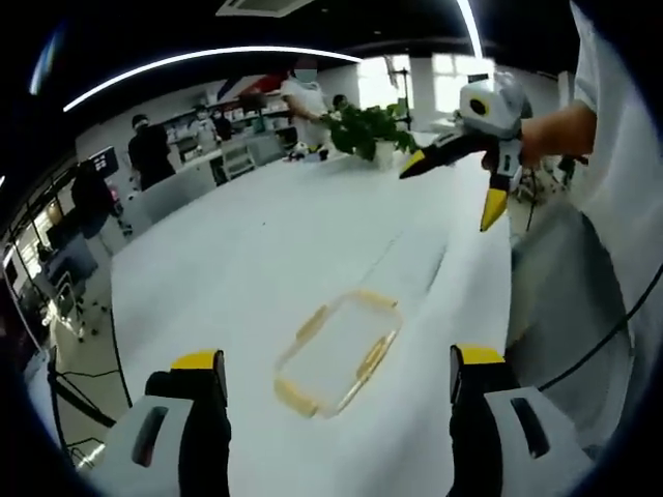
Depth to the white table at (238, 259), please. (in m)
~0.457 m

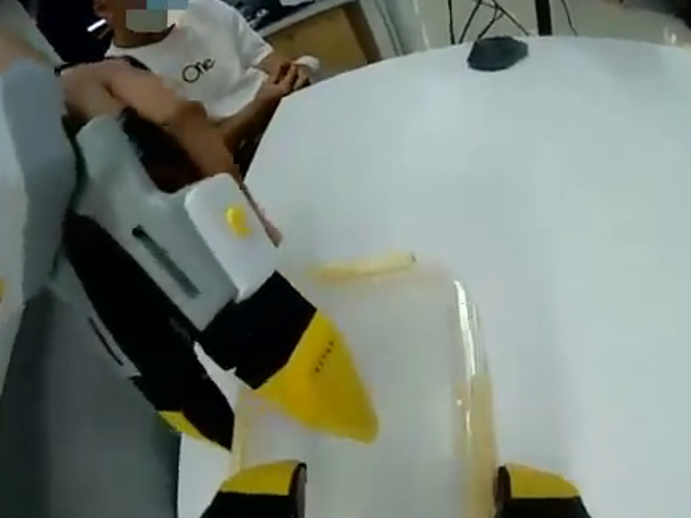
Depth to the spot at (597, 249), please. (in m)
~0.185 m

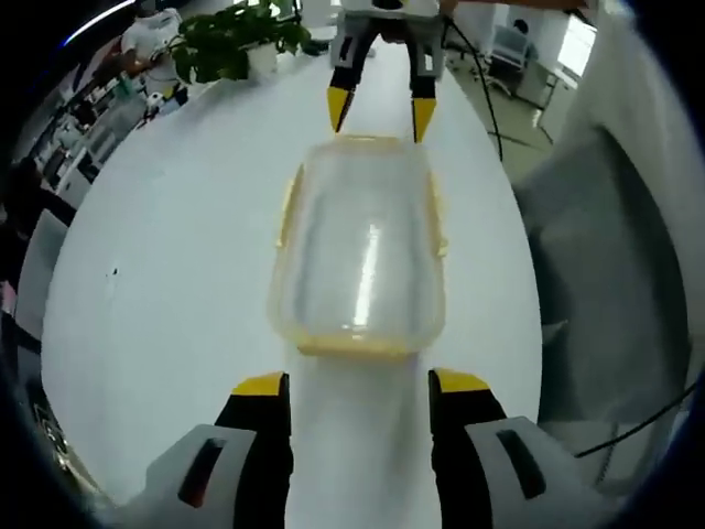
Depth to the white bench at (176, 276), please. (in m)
~0.217 m

